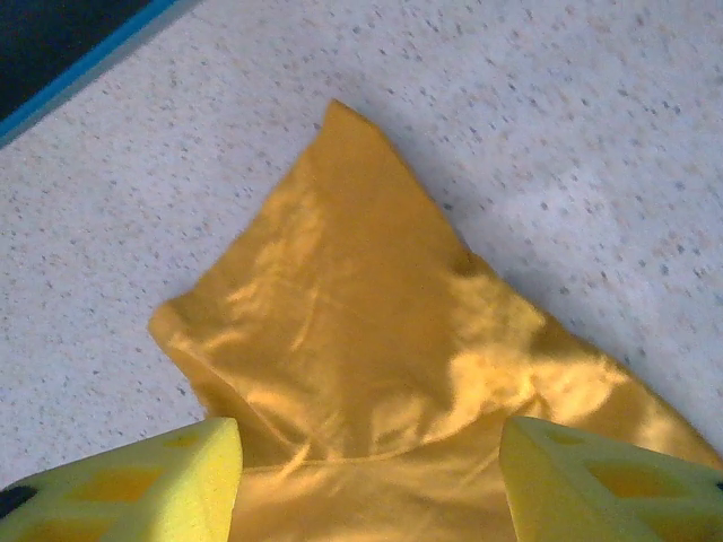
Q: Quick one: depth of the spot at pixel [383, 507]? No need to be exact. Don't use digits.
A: two hundred twenty-four millimetres
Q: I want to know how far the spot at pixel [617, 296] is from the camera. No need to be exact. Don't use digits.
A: one hundred ninety-three millimetres
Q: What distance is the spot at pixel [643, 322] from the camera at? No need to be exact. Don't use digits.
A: one hundred ninety millimetres
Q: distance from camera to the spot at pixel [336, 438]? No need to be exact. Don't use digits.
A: two hundred thirty-two millimetres
